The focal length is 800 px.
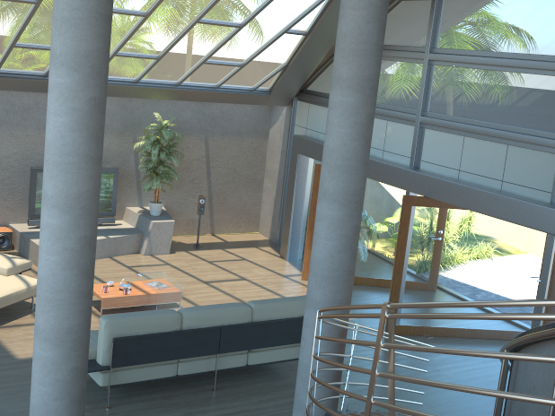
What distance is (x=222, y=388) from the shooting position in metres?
8.81

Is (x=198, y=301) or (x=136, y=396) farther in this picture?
(x=198, y=301)

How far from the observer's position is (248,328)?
8.80m

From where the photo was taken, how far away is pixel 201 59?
12.6 m

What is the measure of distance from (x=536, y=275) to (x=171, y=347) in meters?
5.72

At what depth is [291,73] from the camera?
13614 mm

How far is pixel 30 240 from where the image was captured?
41.6ft

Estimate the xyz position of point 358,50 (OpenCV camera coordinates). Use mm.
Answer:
(632, -1230, 6215)

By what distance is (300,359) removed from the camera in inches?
269

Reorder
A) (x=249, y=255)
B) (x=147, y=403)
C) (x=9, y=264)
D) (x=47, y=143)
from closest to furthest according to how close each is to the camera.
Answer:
(x=47, y=143), (x=147, y=403), (x=9, y=264), (x=249, y=255)

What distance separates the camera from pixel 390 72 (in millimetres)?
12030

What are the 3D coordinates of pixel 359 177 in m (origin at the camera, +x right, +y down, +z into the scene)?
(0.66, -0.25, 6.44)

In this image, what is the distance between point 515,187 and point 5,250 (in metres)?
8.18

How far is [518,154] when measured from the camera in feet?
32.4

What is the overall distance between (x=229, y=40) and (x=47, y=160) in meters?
7.38

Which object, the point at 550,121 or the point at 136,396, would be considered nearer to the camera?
the point at 136,396

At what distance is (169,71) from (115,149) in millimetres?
2238

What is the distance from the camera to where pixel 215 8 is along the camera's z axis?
11.0m

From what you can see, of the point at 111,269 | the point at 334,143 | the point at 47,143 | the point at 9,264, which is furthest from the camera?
the point at 111,269

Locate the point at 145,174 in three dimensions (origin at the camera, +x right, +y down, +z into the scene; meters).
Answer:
(-2.48, -0.63, 14.77)

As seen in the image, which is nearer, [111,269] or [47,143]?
[47,143]

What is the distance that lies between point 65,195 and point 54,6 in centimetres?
121

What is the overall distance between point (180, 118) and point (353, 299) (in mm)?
4896
